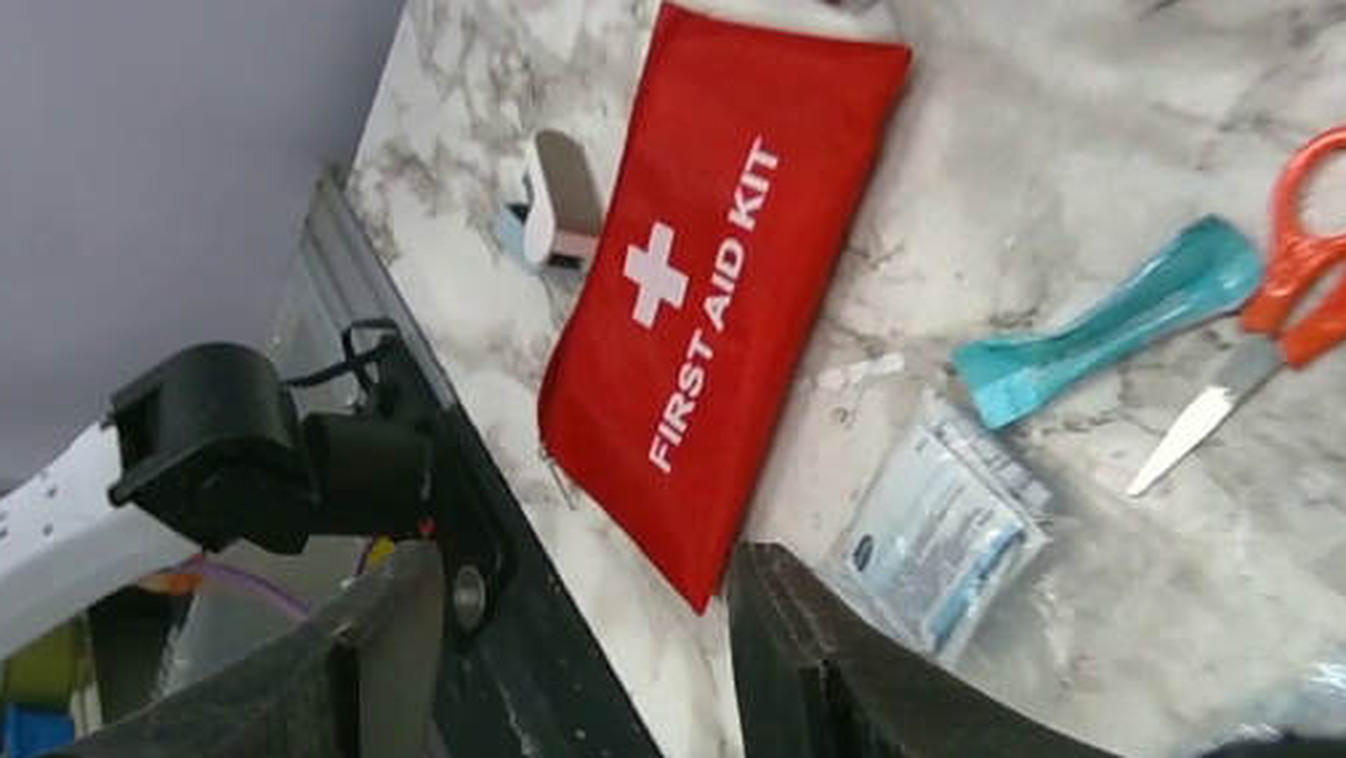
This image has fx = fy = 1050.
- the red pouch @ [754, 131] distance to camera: 13.1 in
